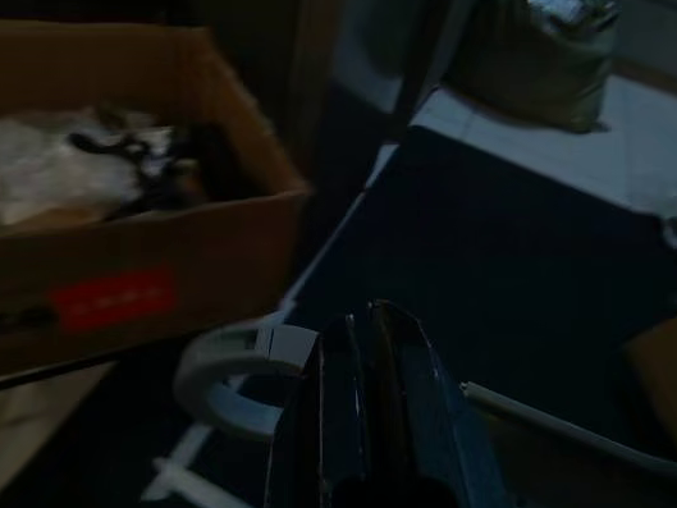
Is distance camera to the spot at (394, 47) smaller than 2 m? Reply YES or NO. YES.
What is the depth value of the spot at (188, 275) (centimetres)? 44 cm.
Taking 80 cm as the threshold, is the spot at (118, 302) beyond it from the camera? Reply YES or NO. NO.
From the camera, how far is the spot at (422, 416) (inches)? 3 in.
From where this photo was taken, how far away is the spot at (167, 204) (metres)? 0.47 m.
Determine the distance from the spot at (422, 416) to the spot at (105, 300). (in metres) 0.40 m.
